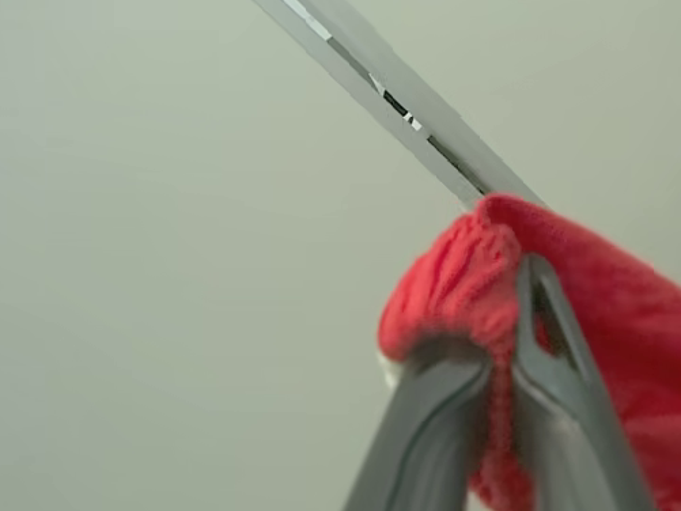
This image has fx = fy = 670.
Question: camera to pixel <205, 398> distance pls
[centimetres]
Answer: About 64.0 cm

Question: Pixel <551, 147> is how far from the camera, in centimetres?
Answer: About 83.6 cm

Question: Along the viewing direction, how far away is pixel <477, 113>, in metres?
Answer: About 0.814 m

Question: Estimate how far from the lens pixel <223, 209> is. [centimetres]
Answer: About 69.2 cm

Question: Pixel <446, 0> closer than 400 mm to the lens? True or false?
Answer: False

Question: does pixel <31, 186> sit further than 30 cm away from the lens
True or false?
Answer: True

